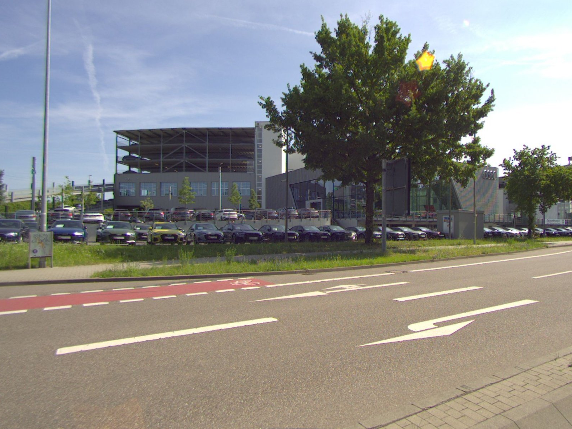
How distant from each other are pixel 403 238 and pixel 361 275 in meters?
16.6

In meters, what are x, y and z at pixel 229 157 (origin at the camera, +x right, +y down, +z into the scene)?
(-12.72, -12.34, 80.21)

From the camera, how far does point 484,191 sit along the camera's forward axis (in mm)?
59845

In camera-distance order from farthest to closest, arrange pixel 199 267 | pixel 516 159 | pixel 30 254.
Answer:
pixel 516 159 > pixel 30 254 > pixel 199 267

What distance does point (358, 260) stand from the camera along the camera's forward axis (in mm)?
14141

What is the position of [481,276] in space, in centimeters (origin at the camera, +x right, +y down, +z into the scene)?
(571, 173, 1002)

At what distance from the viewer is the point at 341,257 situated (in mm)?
14632

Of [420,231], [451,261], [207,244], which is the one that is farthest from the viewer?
[420,231]

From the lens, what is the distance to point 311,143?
18.8 meters

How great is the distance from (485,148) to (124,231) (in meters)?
22.2

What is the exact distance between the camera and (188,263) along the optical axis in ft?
41.5

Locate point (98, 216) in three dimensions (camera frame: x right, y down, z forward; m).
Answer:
(-17.22, 0.21, 33.23)

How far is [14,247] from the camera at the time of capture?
46.0ft

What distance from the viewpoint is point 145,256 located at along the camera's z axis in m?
15.4

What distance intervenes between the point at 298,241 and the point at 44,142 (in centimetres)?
1364

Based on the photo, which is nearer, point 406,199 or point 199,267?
point 199,267

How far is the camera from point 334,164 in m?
25.3

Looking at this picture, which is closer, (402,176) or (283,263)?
(283,263)

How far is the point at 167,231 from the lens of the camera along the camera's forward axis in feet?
68.2

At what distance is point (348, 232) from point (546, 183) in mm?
19500

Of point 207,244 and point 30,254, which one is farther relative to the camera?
point 207,244

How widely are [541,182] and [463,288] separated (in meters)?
30.0

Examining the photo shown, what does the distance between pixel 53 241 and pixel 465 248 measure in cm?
2027
